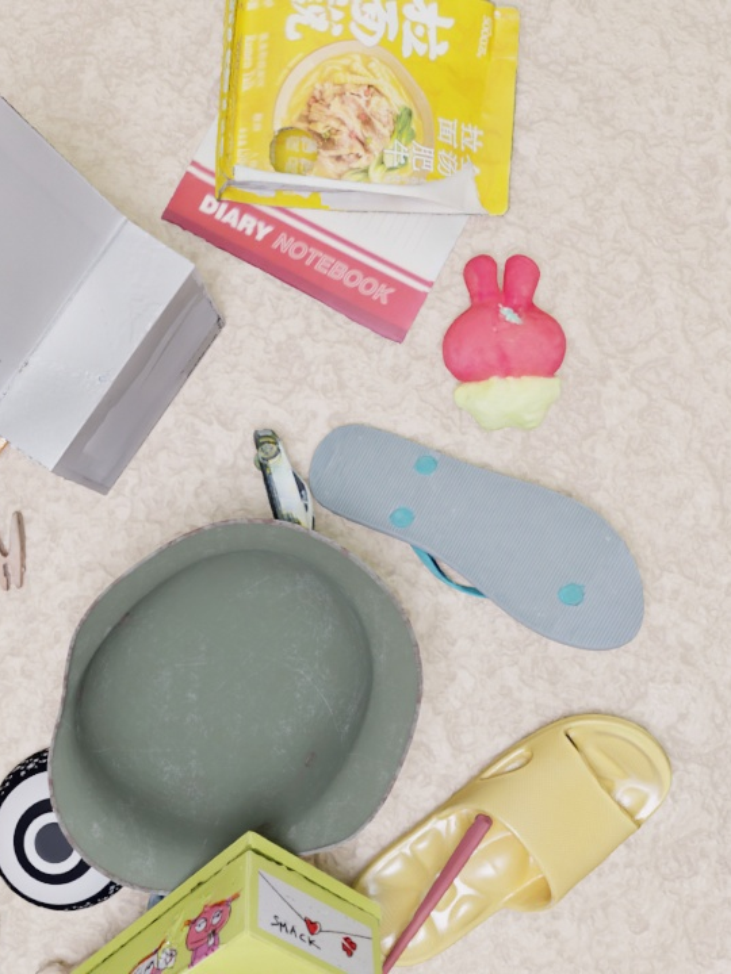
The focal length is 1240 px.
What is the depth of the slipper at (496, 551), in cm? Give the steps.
Opposite edges: (323, 438), (642, 623)
True span parallel to the image plane ≈ 27.4 cm
Apparent span = √((642 − 323)² + (623 − 438)²) = 369 px
Distance from the camera = focal length × true span / apparent span = 1240 × 27.4 / 369 = 92.1 cm
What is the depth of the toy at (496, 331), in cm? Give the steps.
Opposite edges: (491, 256), (491, 430)
True span parallel to the image plane ≈ 13.0 cm
Apparent span = 430 − 256 = 174 px
Distance from the camera = focal length × true span / apparent span = 1240 × 13.0 / 174 = 92.6 cm
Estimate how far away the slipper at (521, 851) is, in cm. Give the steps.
Opposite edges: (384, 950), (648, 732)
True span parallel to the image plane ≈ 24.6 cm
Apparent span = √((648 − 384)² + (950 − 732)²) = 342 px
Distance from the camera = focal length × true span / apparent span = 1240 × 24.6 / 342 = 89.2 cm
